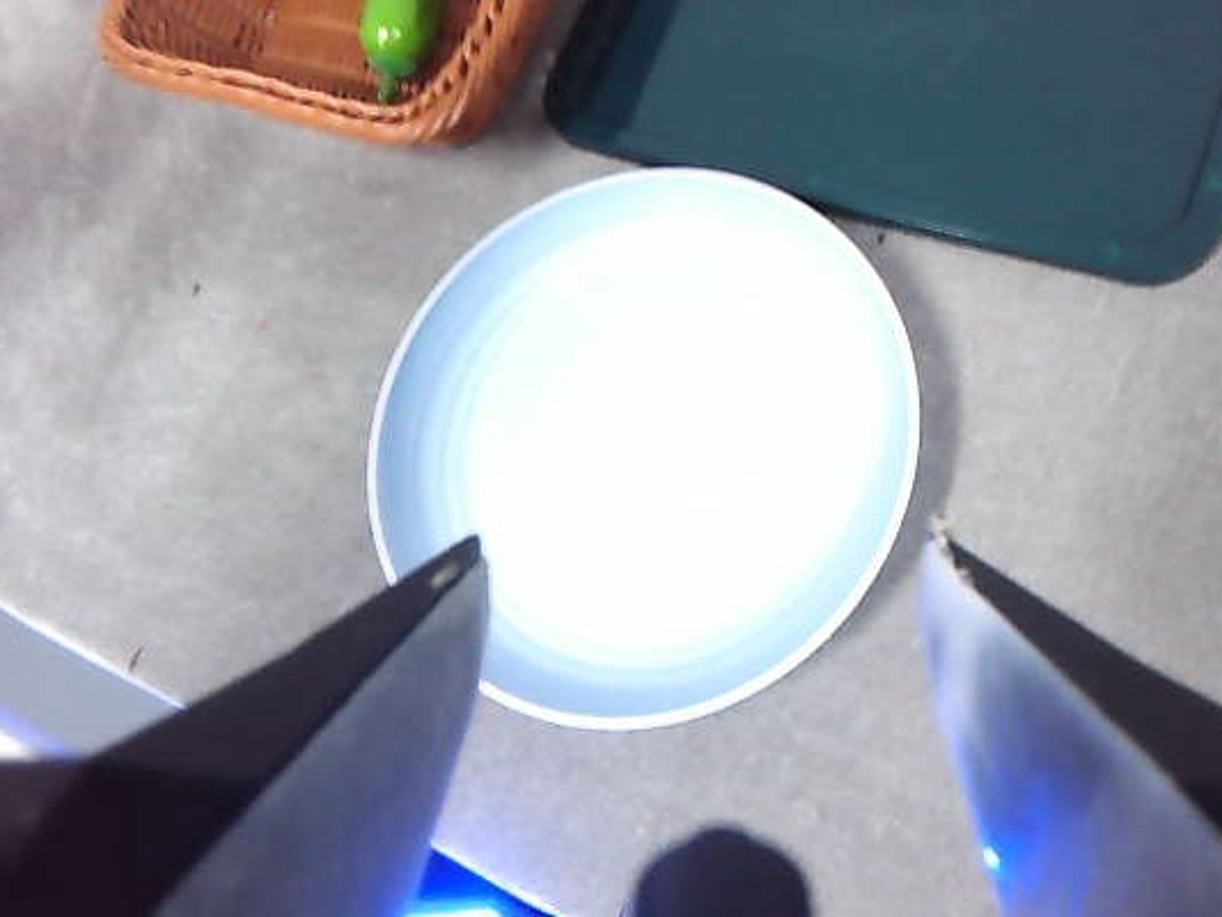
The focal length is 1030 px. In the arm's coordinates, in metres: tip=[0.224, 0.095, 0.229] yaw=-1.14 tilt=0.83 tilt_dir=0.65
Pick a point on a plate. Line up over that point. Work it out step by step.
Plate: pixel (654, 390)
Where the gripper would land: (860, 727)
Error right in the image: about -0.070 m
Error up in the image: about 0.119 m
Image right, in the arm's axes = (cos(yaw), sin(yaw)) = (cos(-1.14), sin(-1.14)) = (0.418, -0.909)
Image up, in the arm's axes = (-sin(yaw), cos(yaw)) = (0.909, 0.418)
Move = error right * image right + error up * image up = -0.070 * (0.418, -0.909) + 0.119 * (0.909, 0.418) = (0.079, 0.113) m
New position = tip + move = (0.224, 0.095) + (0.079, 0.113) = (0.303, 0.208) m
Length of the move = sqrt(0.079^2 + 0.113^2) = 0.138 m
Lined up to begin with (within 0.02 m)? 0.138 >= 0.02, so no
